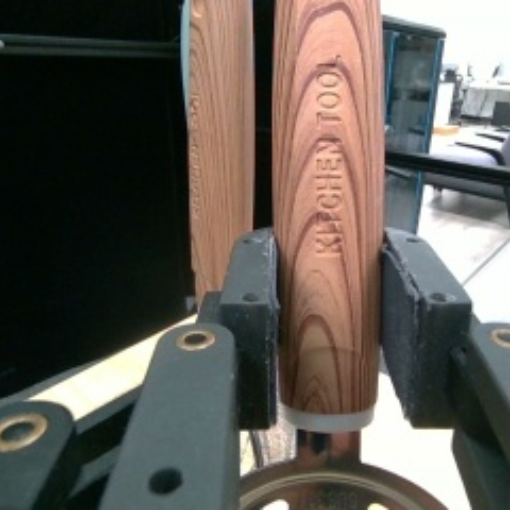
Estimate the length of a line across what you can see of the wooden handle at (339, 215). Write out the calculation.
True size ≈ 2.2 cm
Opposite edges: (275, 215), (381, 215)
Size in pixels = 381 - 275 = 106 px
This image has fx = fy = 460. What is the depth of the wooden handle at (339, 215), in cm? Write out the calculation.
Distance = focal length * true size / size in pixels = 460 * 2.2 / 106 = 9.5 cm
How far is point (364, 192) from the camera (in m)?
0.093
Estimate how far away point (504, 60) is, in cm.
395.0
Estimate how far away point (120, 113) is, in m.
1.162
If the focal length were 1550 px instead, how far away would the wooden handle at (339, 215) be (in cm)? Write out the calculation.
Distance = focal length * true size / size in pixels = 1550 * 2.2 / 106 = 32.2 cm
